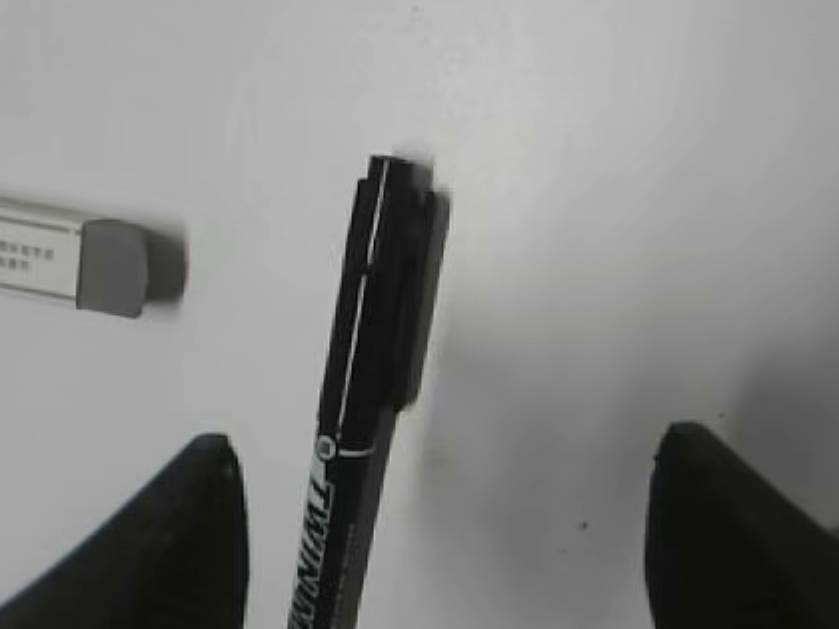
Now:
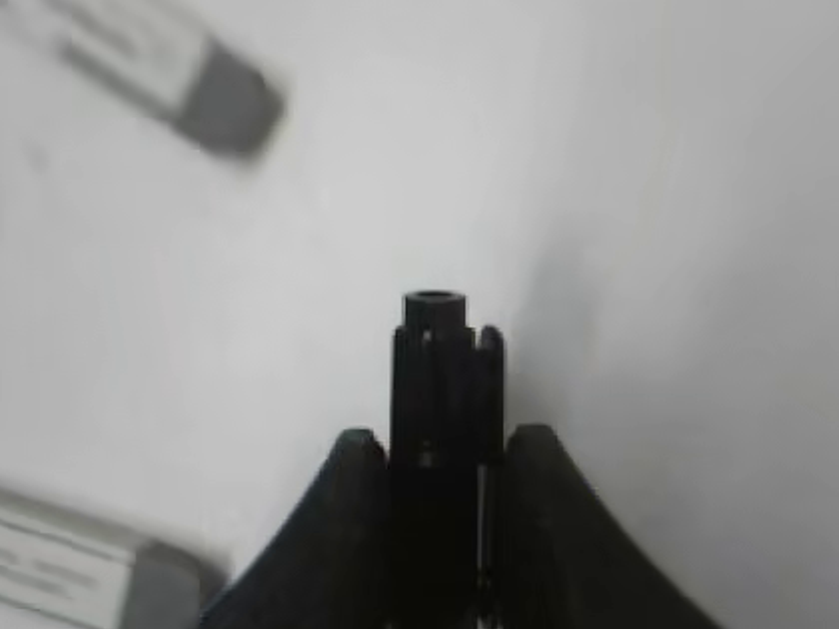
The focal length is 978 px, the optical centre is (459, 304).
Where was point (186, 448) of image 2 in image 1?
[118, 129]
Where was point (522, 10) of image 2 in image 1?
out of view
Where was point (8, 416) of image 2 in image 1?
out of view
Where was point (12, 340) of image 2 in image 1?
out of view
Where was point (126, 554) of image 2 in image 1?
[78, 225]
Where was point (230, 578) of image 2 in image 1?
[182, 247]
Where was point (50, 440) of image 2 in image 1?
[3, 141]
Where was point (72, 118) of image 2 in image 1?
out of view
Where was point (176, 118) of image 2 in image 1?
out of view
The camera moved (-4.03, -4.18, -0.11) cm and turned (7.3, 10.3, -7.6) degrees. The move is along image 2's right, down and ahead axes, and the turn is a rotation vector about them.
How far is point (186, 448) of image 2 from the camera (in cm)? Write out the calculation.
Same point in image 1: (118, 129)
Lens distortion: small
Corrected for the turn = (118, 129) rotated by (-7.3, -10.3, 7.6) degrees = (-65, 188)
Parallax in y = 188 − 448 = -260 px
Pixels from centre = 188 − 304 = -116 px
Depth = (focal length × move down − pixels from centre × move ahead) / parallax = (978 × (-4.18) − (-116) × (-0.11)) / (-260) = (-4088.04 − 12.76) / (-260) = -4100.8 / (-260) = 15.8 cm
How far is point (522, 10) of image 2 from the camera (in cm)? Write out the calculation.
Same point in image 1: out of view, so can't triangulate
Depth by eye ≈ 15.2 cm
